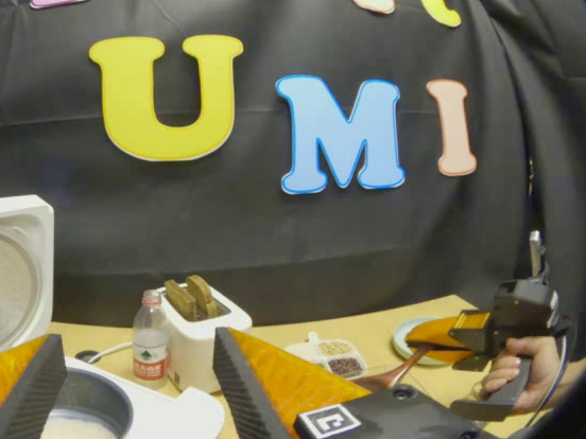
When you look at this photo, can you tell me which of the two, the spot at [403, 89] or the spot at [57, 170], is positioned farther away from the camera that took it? spot at [403, 89]
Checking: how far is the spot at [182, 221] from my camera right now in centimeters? 75.6
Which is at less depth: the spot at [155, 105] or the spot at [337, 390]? spot at [337, 390]
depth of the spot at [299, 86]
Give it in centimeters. 79.4
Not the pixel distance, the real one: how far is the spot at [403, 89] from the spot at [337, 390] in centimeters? 98.6
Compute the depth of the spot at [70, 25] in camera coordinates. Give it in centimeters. 56.4
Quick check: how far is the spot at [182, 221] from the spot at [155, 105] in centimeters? 31.5
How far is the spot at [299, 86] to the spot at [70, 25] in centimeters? 60.2
